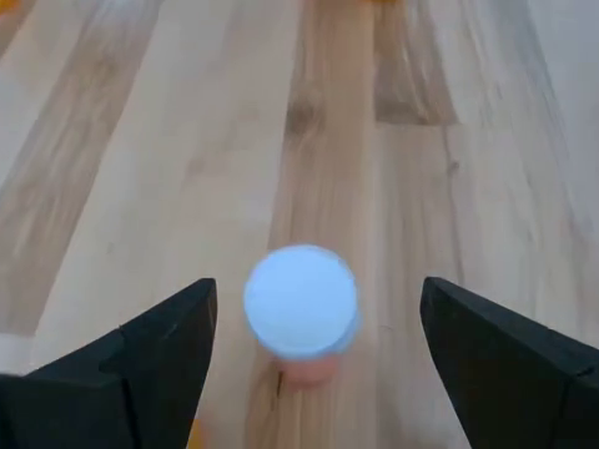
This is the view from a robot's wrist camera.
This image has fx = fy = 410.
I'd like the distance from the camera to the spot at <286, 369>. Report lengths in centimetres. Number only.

14.1

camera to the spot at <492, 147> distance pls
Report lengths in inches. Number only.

7.4

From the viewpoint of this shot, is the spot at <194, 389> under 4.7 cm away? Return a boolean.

false

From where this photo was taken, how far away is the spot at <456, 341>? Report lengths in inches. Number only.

3.5

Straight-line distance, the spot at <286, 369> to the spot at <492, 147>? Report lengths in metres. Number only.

0.135

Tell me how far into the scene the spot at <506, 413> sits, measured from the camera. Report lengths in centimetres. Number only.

7.2

